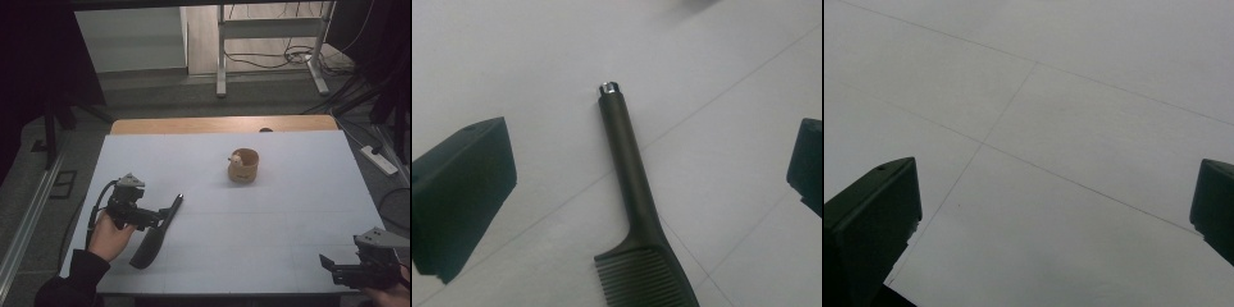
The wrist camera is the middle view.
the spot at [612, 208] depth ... 7 inches
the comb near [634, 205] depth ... 7 inches
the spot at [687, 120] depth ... 9 inches
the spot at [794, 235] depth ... 7 inches
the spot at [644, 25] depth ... 10 inches
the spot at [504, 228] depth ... 7 inches
